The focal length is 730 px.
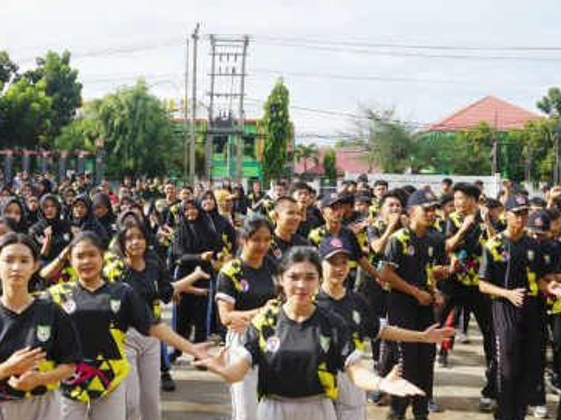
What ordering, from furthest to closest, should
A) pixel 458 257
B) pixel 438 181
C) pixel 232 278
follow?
1. pixel 438 181
2. pixel 458 257
3. pixel 232 278

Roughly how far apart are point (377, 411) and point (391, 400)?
0.37 metres

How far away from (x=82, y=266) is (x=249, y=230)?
4.27 ft

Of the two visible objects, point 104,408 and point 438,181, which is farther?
point 438,181

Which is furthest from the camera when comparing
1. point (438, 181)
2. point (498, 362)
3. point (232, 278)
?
point (438, 181)

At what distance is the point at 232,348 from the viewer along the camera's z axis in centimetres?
476

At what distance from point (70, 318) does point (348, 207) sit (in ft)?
10.6

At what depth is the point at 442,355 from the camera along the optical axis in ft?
28.0

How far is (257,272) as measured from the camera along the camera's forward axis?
515 centimetres

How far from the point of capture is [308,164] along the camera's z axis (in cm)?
7159

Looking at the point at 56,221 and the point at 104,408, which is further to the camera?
the point at 56,221

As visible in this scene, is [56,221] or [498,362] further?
[56,221]

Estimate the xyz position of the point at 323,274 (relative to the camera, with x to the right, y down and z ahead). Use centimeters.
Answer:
(25, 38, 435)

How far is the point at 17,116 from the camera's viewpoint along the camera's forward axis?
36.5 metres

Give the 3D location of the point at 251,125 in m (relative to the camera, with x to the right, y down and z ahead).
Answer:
(-2.67, -7.48, 64.80)

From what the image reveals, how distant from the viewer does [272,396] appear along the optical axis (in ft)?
11.1

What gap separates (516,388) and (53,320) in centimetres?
409

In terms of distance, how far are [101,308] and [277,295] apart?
1.43m

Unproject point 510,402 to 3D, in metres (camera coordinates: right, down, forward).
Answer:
(1.86, 1.56, 6.01)

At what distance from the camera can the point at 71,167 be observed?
41165 mm

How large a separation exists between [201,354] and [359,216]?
6.11 metres

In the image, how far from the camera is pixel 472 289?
7.58 m

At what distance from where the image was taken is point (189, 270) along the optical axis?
8.36 m
